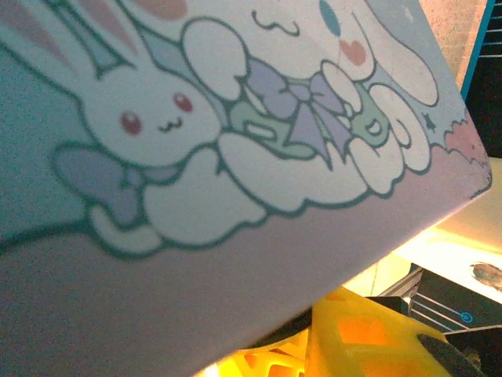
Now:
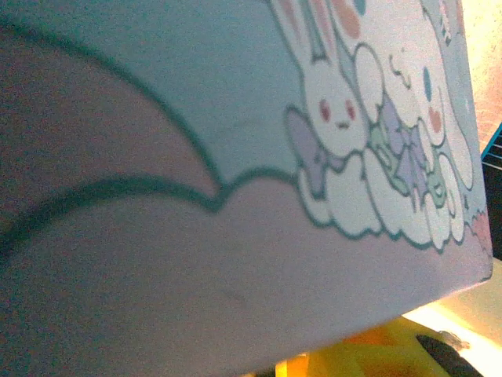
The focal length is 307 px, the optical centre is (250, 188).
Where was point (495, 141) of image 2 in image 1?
[488, 26]
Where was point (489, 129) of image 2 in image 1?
[474, 15]
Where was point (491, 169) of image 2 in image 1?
[489, 60]
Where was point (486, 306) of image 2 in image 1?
out of view
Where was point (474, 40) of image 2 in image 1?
out of view
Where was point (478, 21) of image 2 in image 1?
out of view
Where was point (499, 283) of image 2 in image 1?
out of view
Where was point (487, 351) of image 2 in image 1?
out of view
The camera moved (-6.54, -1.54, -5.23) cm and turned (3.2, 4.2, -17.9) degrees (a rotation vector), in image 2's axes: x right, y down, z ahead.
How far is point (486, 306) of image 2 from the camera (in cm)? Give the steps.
Match in image 1: out of view, so can't triangulate
Depth ≈ 34.8 cm
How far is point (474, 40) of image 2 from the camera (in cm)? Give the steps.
Match in image 1: out of view, so can't triangulate
Depth ≈ 31.1 cm
